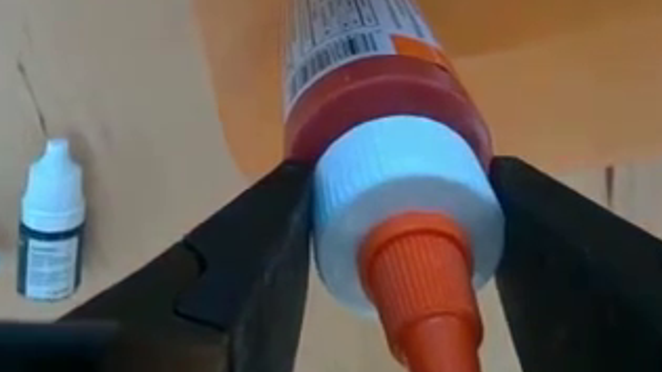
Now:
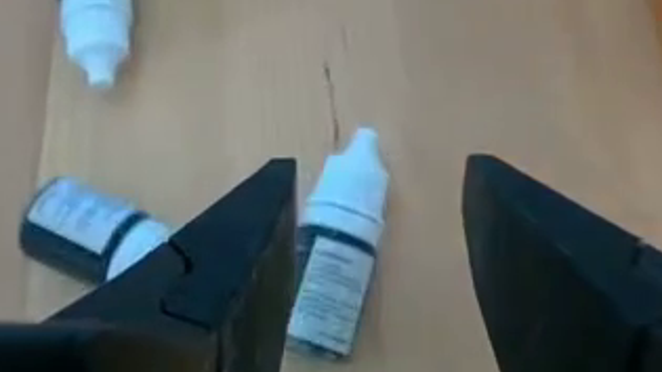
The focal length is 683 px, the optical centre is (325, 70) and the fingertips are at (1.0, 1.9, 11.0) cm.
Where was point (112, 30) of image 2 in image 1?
out of view
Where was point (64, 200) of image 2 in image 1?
out of view
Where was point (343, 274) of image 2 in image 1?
[54, 257]
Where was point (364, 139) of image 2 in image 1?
[55, 149]
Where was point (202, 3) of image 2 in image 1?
out of view
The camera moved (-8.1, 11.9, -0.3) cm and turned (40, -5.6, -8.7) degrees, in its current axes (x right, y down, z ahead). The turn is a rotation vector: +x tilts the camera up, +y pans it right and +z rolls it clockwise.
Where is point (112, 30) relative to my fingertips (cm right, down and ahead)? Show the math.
Match in image 1: out of view, so can't triangulate
Depth by eye ≈ 16.6 cm
Right of the camera = (x - centre x) × depth / focal length = (112 - 325) × 16.6 / 683 = -5.2 cm
Down from the camera = (y - centre y) × depth / focal length = (30 - 70) × 16.6 / 683 = -1.0 cm
Offset = (right, down, depth) - fingertips = (-5.2, -1.0, 16.6) - (1.0, 1.9, 11.0) = (-6.2, -2.9, 5.6) cm
Is that point where the fingertips would close? no
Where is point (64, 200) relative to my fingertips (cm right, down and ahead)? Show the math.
Match in image 1: out of view, so can't triangulate
Depth by eye ≈ 14.2 cm
Right of the camera = (x - centre x) × depth / focal length = (64 - 325) × 14.2 / 683 = -5.4 cm
Down from the camera = (y - centre y) × depth / focal length = (200 - 70) × 14.2 / 683 = 2.7 cm
Offset = (right, down, depth) - fingertips = (-5.4, 2.7, 14.2) - (1.0, 1.9, 11.0) = (-6.4, 0.8, 3.2) cm
Is that point where the fingertips would close? no
